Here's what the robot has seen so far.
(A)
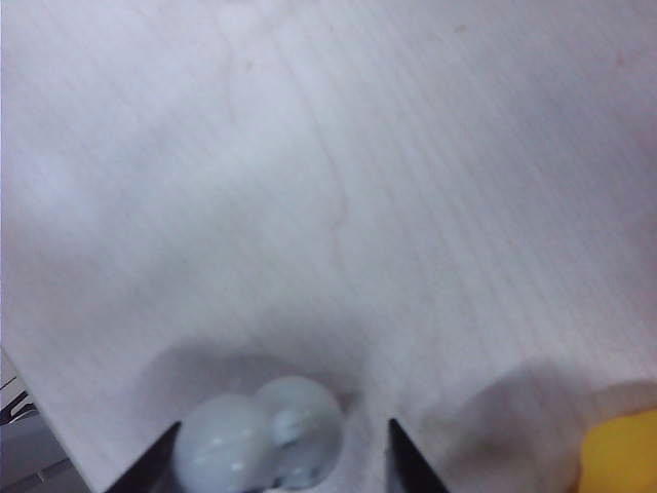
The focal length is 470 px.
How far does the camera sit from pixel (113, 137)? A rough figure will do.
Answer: Depth: 122 millimetres.
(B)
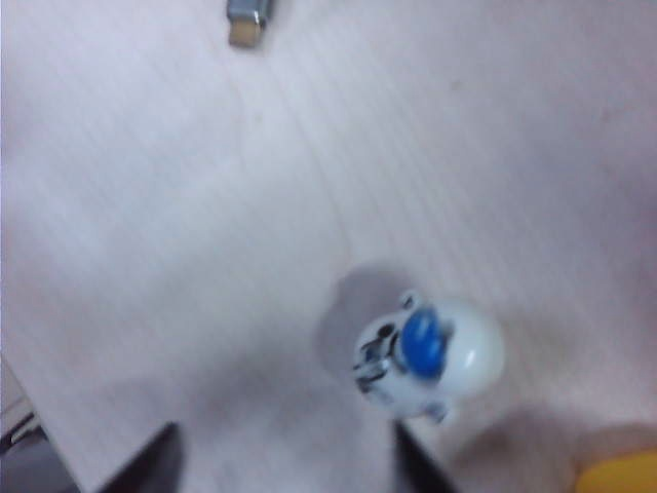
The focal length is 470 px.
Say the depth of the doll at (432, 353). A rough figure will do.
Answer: Depth: 92 millimetres.
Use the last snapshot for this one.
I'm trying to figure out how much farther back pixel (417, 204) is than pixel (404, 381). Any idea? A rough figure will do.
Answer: Looks like 25 millimetres.
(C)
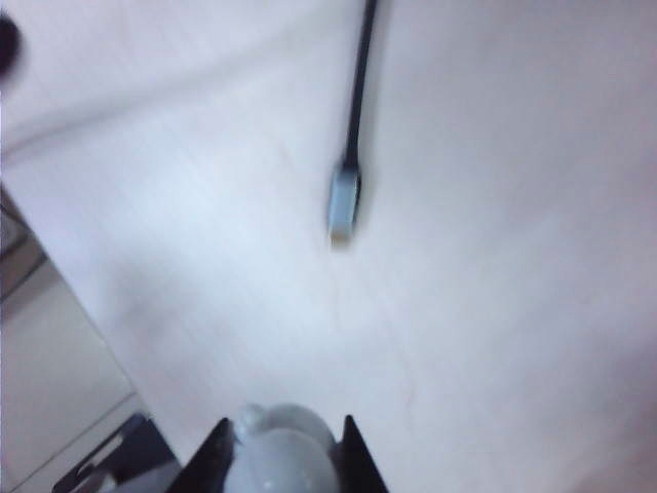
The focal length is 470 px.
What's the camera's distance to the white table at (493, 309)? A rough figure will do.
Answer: Looks like 177 millimetres.
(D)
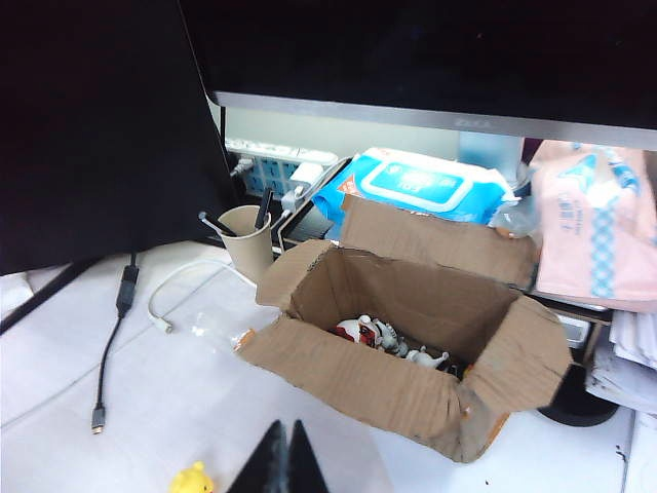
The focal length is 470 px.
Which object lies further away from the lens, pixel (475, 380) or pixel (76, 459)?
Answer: The farther one is pixel (76, 459).
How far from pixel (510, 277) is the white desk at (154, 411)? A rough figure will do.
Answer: Straight line: 408 millimetres.
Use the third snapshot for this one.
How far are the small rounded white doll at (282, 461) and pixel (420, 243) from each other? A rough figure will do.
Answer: The distance is about 113 millimetres.
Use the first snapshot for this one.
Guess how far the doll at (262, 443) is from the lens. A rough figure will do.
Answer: 88 millimetres.
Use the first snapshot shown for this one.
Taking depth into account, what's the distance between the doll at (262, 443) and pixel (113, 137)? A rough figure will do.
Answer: Straight line: 85 millimetres.
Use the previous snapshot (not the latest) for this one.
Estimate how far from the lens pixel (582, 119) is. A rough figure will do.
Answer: I'd estimate 179 millimetres.
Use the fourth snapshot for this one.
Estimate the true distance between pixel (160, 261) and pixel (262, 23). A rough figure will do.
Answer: Best guess: 424 millimetres.
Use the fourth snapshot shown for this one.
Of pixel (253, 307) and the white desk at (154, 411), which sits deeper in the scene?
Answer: Pixel (253, 307) is the farther one.
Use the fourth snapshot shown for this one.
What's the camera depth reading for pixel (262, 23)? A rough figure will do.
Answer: Its depth is about 471 millimetres.
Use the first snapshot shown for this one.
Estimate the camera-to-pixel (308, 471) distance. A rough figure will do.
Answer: About 95 millimetres from the camera.
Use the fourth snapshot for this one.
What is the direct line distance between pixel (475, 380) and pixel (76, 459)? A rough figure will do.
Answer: Somewhere around 419 millimetres.
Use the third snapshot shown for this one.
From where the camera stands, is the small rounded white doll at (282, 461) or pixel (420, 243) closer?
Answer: It's the small rounded white doll at (282, 461).
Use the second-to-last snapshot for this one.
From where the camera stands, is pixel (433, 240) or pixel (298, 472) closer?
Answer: Looks like pixel (298, 472).
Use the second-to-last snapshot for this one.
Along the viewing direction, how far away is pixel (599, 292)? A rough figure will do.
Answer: Roughly 172 millimetres from the viewpoint.
